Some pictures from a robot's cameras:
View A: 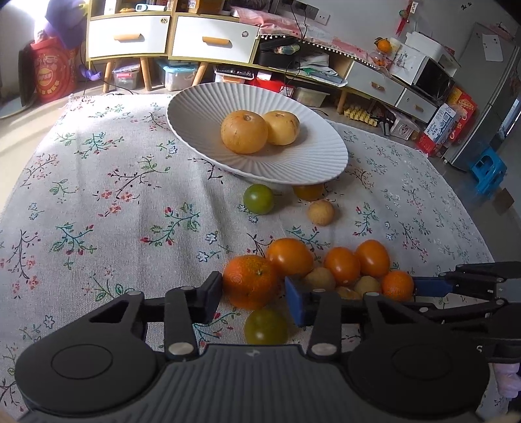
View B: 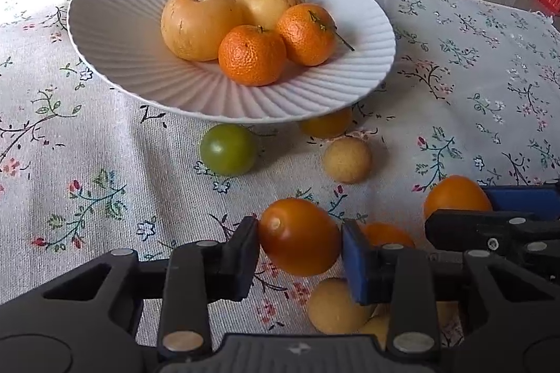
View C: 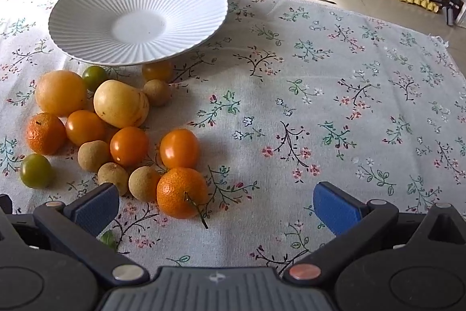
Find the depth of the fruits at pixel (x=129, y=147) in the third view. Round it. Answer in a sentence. The fruits at pixel (x=129, y=147) in the third view is at a depth of 9 in.
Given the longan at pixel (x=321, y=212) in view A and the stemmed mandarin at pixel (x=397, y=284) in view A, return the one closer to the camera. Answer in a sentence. Of the longan at pixel (x=321, y=212) in view A and the stemmed mandarin at pixel (x=397, y=284) in view A, nearest the camera position is the stemmed mandarin.
